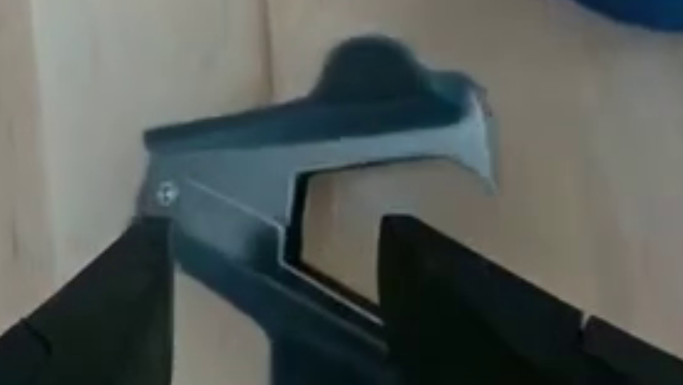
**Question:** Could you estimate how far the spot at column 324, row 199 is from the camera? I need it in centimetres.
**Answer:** ~13.6 centimetres

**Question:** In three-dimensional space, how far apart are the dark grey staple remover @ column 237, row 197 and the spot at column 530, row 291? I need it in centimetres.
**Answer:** ~5.0 centimetres

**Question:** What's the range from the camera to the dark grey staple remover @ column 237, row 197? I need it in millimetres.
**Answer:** ~122 millimetres

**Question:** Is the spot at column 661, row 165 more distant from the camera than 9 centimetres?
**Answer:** yep

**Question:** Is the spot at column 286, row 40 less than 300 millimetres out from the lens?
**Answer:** yep

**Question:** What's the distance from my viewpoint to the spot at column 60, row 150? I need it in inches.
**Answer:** ~5.7 inches

